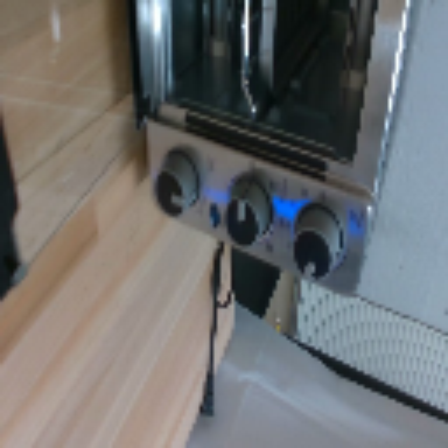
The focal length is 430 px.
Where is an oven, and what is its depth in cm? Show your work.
Position in the image: (271, 124)
Opposite edges: (148, 147), (386, 147)
Span in pixels = 386 - 148 = 238 px
Physical span ≈ 19.7 cm
Depth = focal length × physical span / span in pixels = 430 × 19.7 / 238 = 35.6 cm
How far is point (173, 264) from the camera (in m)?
0.520
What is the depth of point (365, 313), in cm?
131.1
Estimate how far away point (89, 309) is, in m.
0.383
